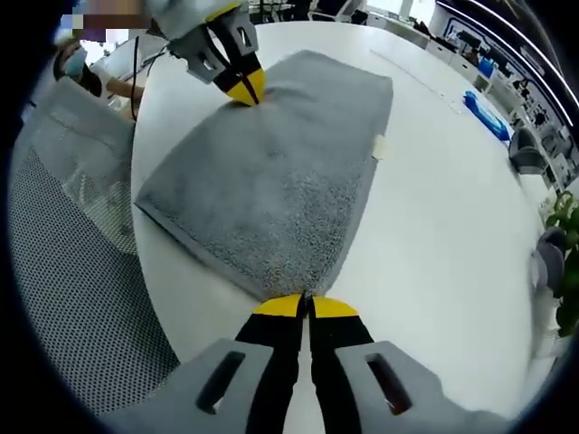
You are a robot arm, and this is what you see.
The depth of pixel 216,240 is 12.7 cm.
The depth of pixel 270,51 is 29.7 cm.
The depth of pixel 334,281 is 12.7 cm.
